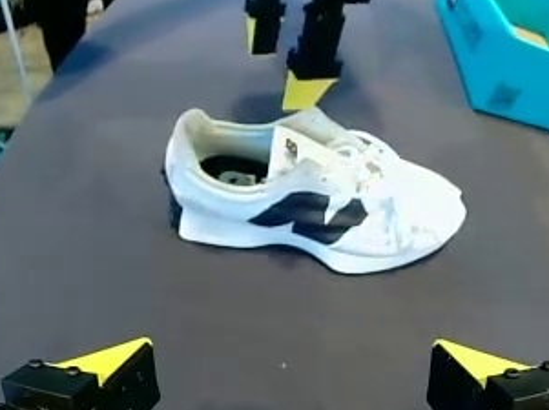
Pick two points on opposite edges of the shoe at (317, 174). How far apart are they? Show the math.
True size ≈ 12.7 cm
Edge pixels: (301, 252), (329, 117)
Apparent size = sqrt((329 - 301)^2 + (252 - 117)^2) = 138 px
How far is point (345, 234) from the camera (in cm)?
33.8
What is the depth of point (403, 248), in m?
0.343
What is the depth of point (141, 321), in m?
0.318
